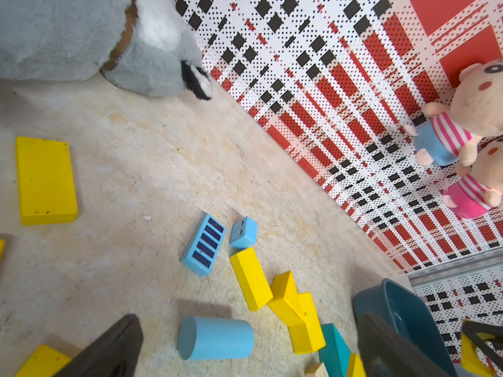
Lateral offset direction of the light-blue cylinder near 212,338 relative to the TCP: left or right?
For the light-blue cylinder near 212,338, it's left.
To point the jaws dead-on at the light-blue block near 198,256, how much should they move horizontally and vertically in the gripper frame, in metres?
In the gripper frame, pointing the fingers straight at the light-blue block near 198,256 calls for a shift of 0.048 m left and 0.062 m down.
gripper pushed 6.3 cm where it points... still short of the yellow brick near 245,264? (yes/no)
yes
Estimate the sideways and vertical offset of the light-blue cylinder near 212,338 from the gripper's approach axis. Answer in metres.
The alignment correction needed for the light-blue cylinder near 212,338 in the gripper's frame is 0.029 m left and 0.088 m down.
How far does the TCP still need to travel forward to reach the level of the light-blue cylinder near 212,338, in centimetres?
5.1 cm in the pointing direction.
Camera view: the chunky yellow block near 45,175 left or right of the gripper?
Easy: left.
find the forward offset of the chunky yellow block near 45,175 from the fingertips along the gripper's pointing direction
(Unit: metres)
0.093 m ahead.
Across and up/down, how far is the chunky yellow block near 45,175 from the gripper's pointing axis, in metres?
The gripper should go 0.148 m left and 0.026 m up.
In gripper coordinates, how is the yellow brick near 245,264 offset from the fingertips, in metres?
Measured from the fingertips in the gripper's own frame, the yellow brick near 245,264 lies 0.003 m left, 0.096 m down and 0.140 m forward.
